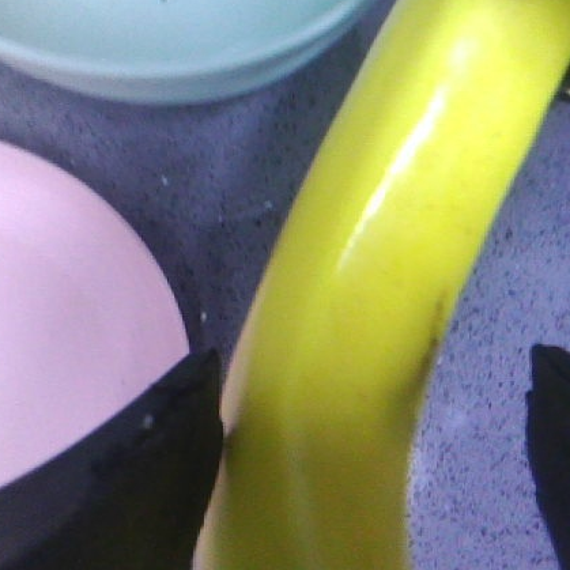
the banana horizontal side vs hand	right
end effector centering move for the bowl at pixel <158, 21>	8cm to the left; 6cm up
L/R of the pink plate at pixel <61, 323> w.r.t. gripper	left
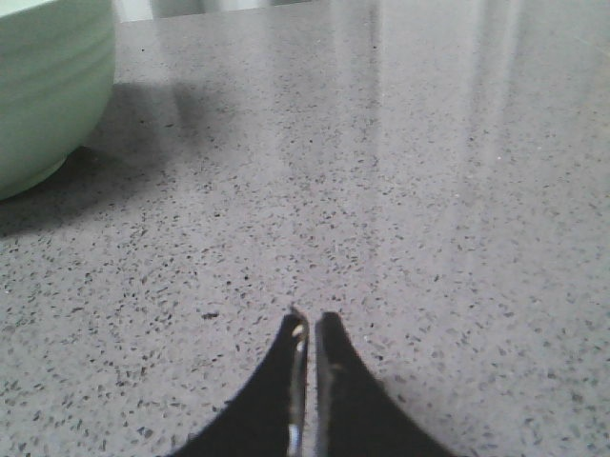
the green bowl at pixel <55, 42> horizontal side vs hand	left
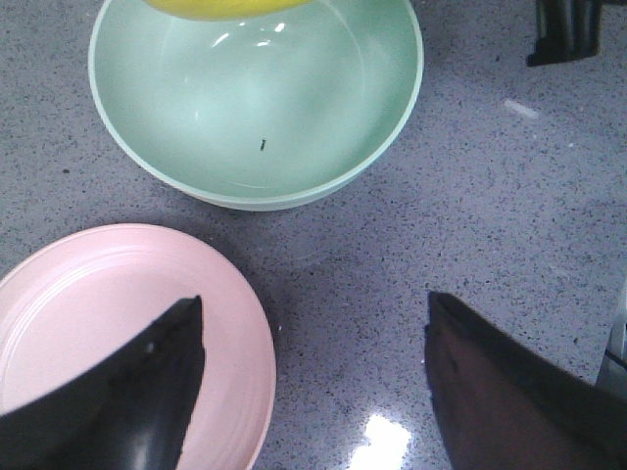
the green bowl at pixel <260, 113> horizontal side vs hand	left
